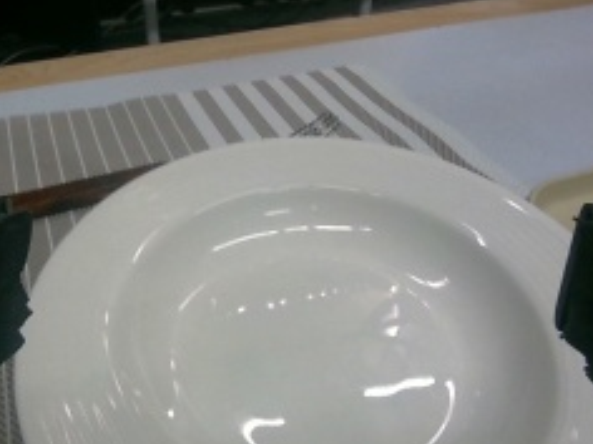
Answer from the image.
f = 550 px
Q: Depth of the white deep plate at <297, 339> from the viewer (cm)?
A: 21.6
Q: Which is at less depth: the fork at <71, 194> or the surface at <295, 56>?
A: fork at <71, 194>
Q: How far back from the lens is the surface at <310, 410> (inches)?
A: 7.7
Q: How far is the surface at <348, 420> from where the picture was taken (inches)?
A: 7.6
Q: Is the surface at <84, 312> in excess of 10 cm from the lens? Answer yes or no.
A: yes
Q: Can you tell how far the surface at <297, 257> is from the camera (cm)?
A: 24.8
